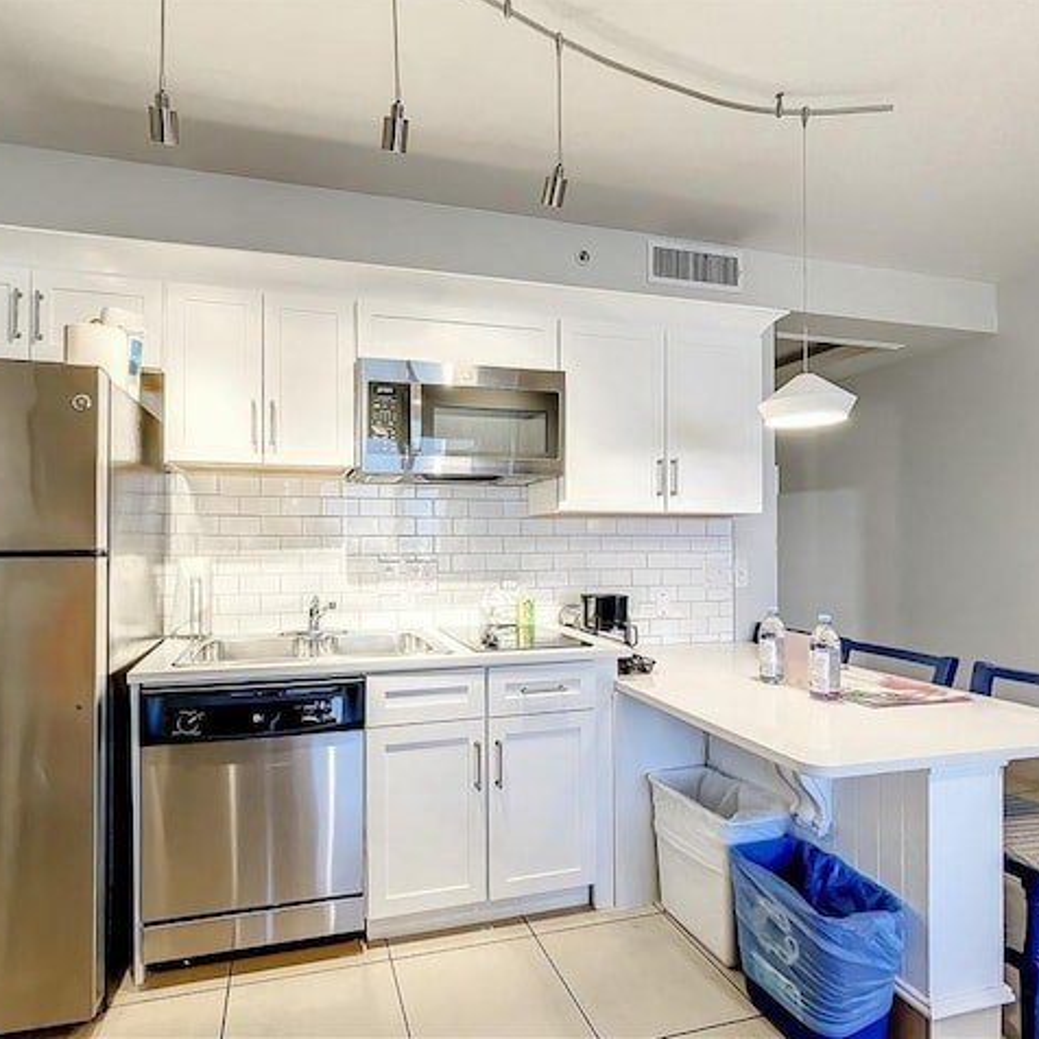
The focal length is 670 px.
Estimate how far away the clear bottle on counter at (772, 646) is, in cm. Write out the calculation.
Edge pixels: (772, 608), (768, 683)
True span ~ 25.7 cm
Span in pixels = sqrt((772 - 768)**2 + (683 - 608)**2) = 75 px
Distance from the camera = focal length * true span / span in pixels = 670 * 25.7 / 75 = 229.6 cm
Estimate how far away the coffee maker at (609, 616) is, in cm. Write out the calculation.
Edge pixels: (581, 626), (636, 626)
True span ~ 23.4 cm
Span in pixels = 636 - 581 = 55 px
Distance from the camera = focal length * true span / span in pixels = 670 * 23.4 / 55 = 285.1 cm
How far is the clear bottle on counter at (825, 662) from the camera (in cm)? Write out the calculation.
Edge pixels: (825, 613), (825, 700)
True span ~ 26.4 cm
Span in pixels = 700 - 613 = 87 px
Distance from the camera = focal length * true span / span in pixels = 670 * 26.4 / 87 = 203.3 cm
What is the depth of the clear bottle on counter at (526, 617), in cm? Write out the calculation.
Edge pixels: (526, 593), (526, 648)
True span ~ 22.6 cm
Span in pixels = 648 - 593 = 55 px
Distance from the camera = focal length * true span / span in pixels = 670 * 22.6 / 55 = 275.3 cm
